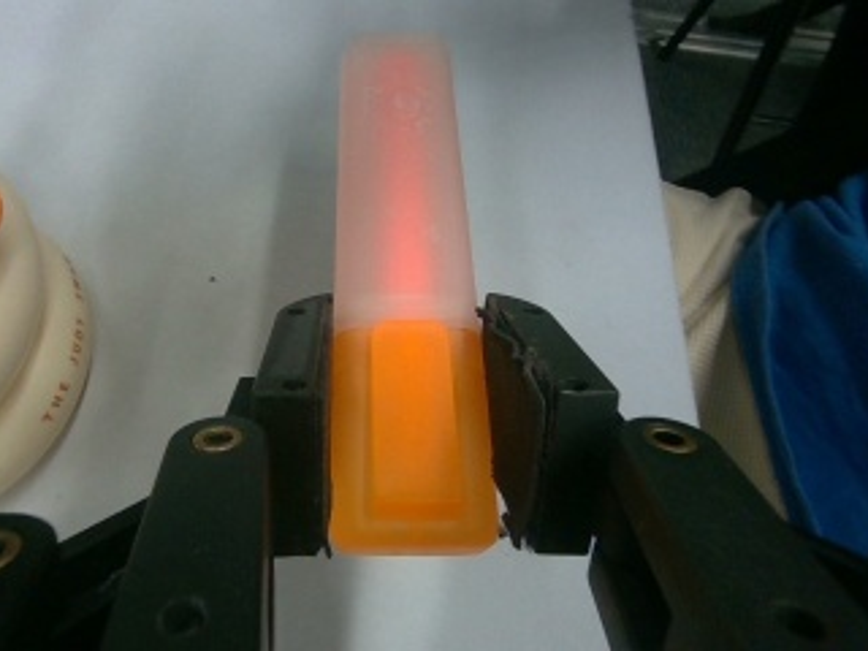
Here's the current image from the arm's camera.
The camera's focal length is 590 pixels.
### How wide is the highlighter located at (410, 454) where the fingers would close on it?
Somewhere near 2.1 cm.

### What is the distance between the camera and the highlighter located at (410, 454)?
I'd say 7.7 cm.

